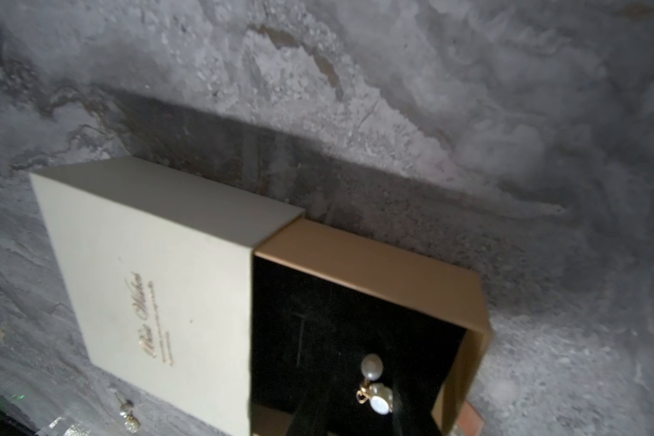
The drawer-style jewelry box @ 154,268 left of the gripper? yes
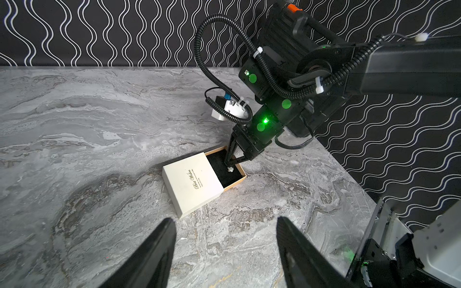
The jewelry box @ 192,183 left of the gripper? yes
